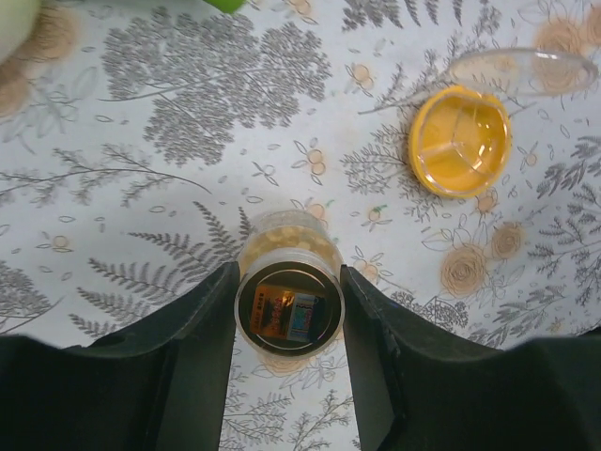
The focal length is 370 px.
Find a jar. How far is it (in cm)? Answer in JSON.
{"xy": [288, 305], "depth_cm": 12.9}
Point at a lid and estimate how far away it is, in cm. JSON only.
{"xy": [514, 72], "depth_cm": 25.9}
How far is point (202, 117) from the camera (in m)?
0.220
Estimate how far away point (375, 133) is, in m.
0.245
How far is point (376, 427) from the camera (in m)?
0.083
